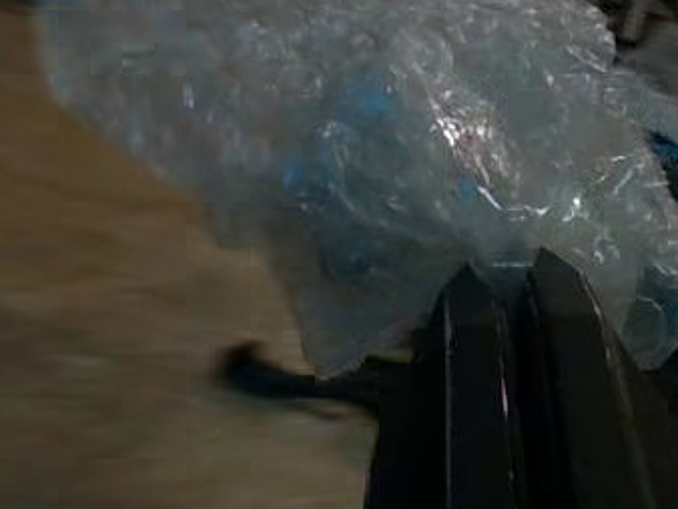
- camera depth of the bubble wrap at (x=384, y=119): 11.7cm.
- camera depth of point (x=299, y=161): 12.1cm.
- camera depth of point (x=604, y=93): 13.1cm.
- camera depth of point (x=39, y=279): 32.0cm.
